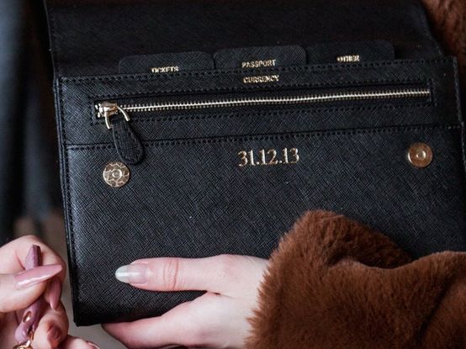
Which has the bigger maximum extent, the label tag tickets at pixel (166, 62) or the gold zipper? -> gold zipper
